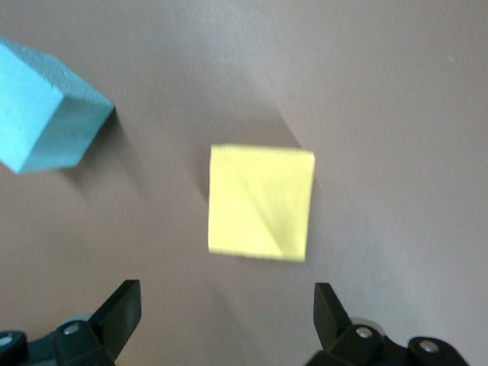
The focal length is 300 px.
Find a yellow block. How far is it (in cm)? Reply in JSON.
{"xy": [261, 202], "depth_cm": 17.7}
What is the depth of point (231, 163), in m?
0.174
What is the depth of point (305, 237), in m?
0.178
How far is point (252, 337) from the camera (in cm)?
25.7
